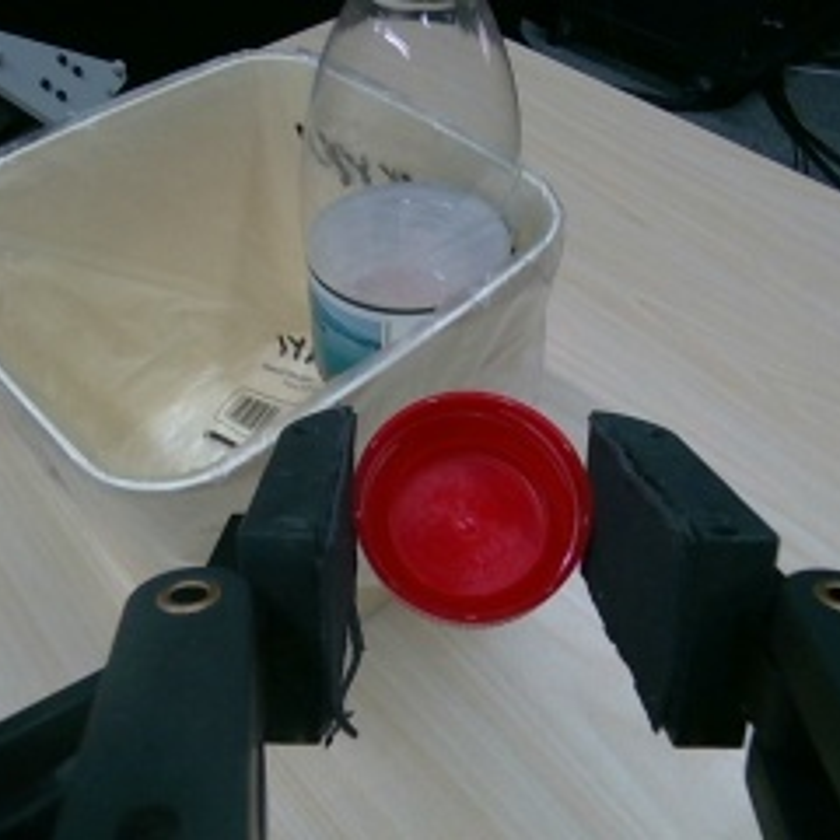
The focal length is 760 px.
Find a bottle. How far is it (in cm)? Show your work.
Location: (407, 169)
Edges: (302, 189), (512, 189)
Span in the image = 512 - 302 = 210 px
Real span ≈ 5.7 cm
Depth = focal length × real span / span in the image = 760 × 5.7 / 210 = 20.6 cm
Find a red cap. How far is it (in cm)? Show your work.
Location: (470, 481)
Edges: (474, 393), (474, 621)
Span in the image = 621 - 393 = 228 px
Real span ≈ 2.7 cm
Depth = focal length × real span / span in the image = 760 × 2.7 / 228 = 9.0 cm
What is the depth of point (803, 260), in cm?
42.3
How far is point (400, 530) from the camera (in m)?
0.096
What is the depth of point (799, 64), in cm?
178.1
